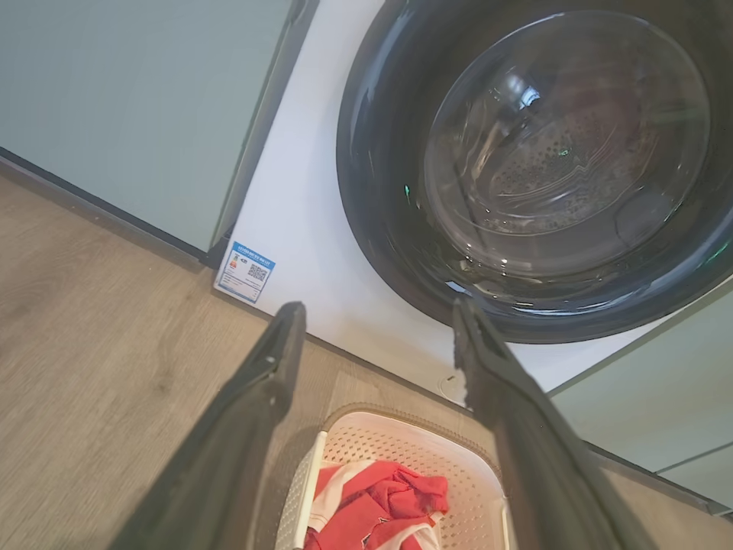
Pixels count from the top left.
Which sits in front relative to the camera, the basket at pixel (x=392, y=447) or the spot at pixel (x=544, y=118)?
Answer: the spot at pixel (x=544, y=118)
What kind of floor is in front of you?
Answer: A light brown, wood-look floor.
Where along the depth axis is the spot at pixel (x=439, y=37), counting from the camera? (in centimeters)
Answer: 32.7cm
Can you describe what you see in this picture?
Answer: A washing machine with a round dark-rimmed door stands between pale green panels, and below it, between my gripper's two fingers, is a light-coloured perforated basket holding red and white fabric.
